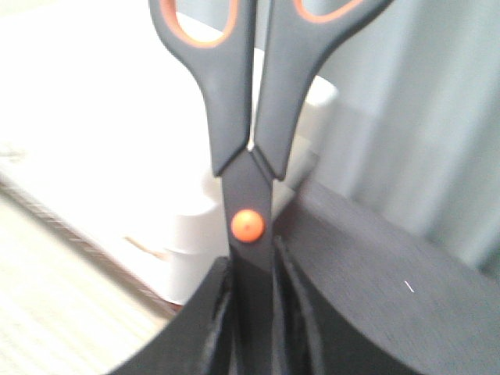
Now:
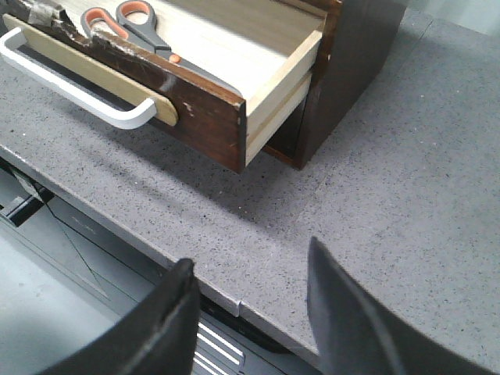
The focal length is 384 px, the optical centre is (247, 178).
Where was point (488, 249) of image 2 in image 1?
out of view
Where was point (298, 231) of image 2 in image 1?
out of view
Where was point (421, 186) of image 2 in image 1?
out of view
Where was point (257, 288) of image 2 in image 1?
out of view
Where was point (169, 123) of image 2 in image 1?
out of view
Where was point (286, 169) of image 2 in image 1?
out of view
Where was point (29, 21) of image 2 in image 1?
out of view
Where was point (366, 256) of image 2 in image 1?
out of view
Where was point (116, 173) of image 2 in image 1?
out of view
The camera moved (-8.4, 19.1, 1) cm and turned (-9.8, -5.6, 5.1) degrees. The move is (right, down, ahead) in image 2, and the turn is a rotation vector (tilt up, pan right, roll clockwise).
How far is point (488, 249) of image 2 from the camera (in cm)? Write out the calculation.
Same point in image 1: out of view, so can't triangulate
Depth: about 41.1 cm
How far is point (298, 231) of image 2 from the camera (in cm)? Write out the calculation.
Same point in image 1: out of view, so can't triangulate
Depth: about 41.1 cm
